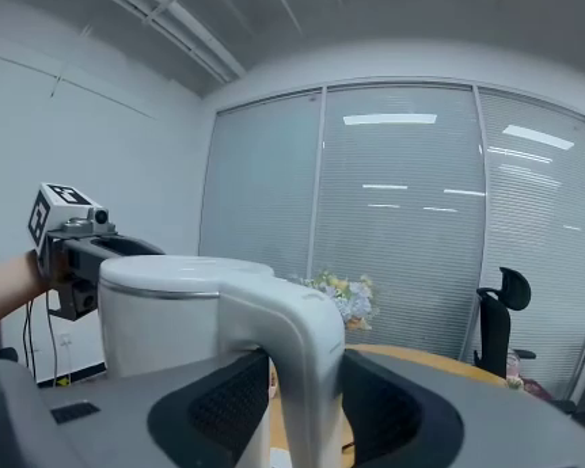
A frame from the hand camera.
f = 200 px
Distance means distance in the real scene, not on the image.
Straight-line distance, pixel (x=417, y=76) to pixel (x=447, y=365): 173.3 centimetres.
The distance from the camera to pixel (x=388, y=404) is 6.1 centimetres.
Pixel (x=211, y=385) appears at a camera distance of 6.4 centimetres.
